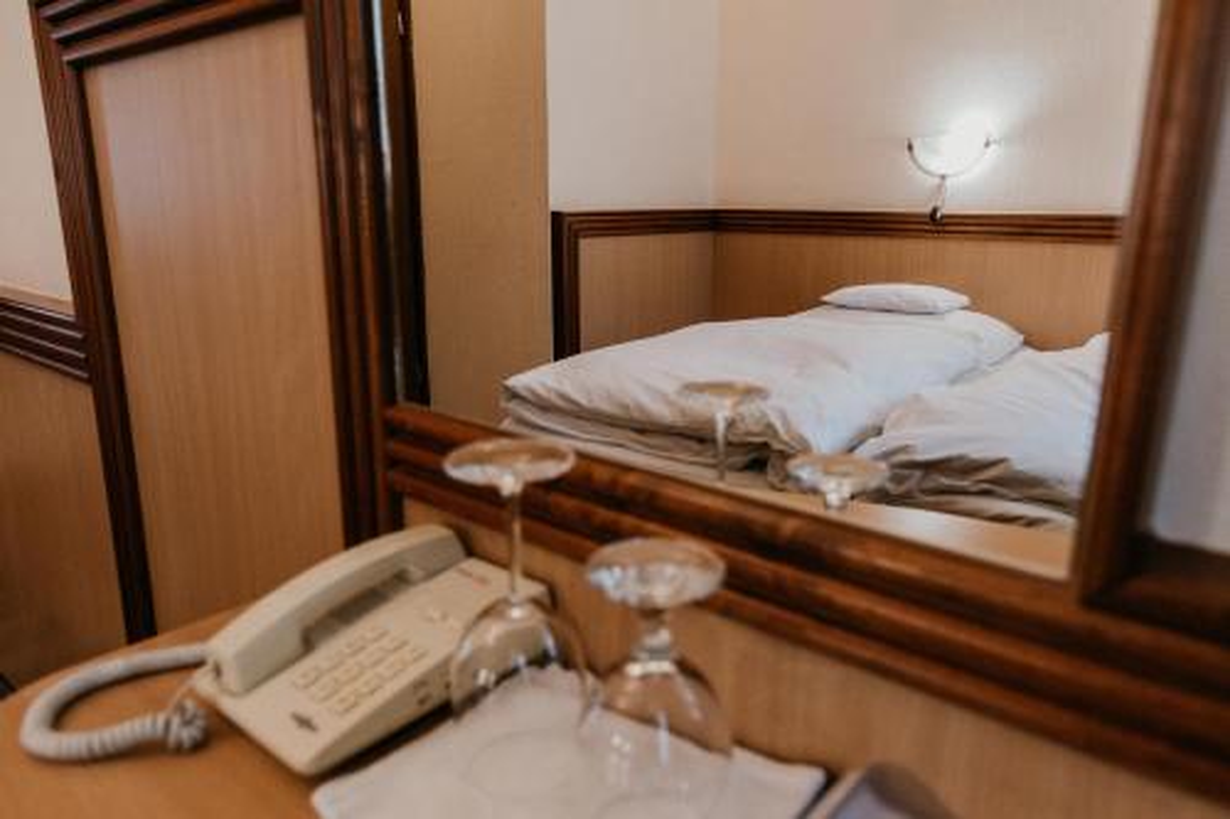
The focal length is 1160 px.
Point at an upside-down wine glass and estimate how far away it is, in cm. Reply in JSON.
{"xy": [517, 648], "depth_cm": 61.1}
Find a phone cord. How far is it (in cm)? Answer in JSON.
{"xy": [126, 734], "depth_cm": 62.3}
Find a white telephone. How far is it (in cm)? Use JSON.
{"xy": [313, 655], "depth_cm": 63.9}
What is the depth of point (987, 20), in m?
0.730
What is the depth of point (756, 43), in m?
0.877
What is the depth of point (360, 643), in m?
0.640
